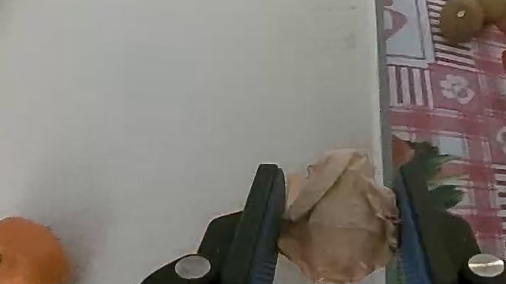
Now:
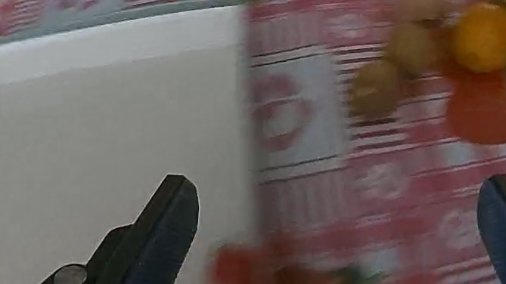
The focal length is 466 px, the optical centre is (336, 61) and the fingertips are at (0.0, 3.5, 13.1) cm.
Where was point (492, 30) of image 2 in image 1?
out of view
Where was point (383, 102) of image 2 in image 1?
[462, 32]
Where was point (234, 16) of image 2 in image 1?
out of view
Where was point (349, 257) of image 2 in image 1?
[427, 136]
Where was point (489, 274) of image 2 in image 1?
out of view
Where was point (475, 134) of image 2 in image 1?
out of view
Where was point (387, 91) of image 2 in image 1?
[470, 24]
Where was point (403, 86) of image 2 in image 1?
[478, 27]
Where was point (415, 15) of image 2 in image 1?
out of view
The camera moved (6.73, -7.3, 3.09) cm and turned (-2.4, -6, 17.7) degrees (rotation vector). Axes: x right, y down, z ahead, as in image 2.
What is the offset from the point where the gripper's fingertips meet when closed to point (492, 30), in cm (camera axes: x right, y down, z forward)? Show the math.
Match in image 1: out of view, so can't triangulate
Estimated depth ≈ 21.9 cm
Right of the camera ≈ 7.7 cm
Down from the camera ≈ -1.5 cm
Offset = (right, down, depth) - fingertips = (7.7, -1.5, 21.9) - (0.0, 3.5, 13.1) = (7.7, -5.0, 8.8) cm
Is that point where the fingertips would close? no
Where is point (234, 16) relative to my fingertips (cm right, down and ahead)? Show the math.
Match in image 1: out of view, so can't triangulate
Estimated depth ≈ 23.5 cm
Right of the camera = (x - centre x) · depth / focal length = (234 - 336) · 23.5 / 466 = -5.1 cm
Down from the camera = (y - centre y) · depth / focal length = (16 - 61) · 23.5 / 466 = -2.3 cm
Offset = (right, down, depth) - fingertips = (-5.1, -2.3, 23.5) - (0.0, 3.5, 13.1) = (-5.1, -5.8, 10.4) cm
Is that point where the fingertips would close? no
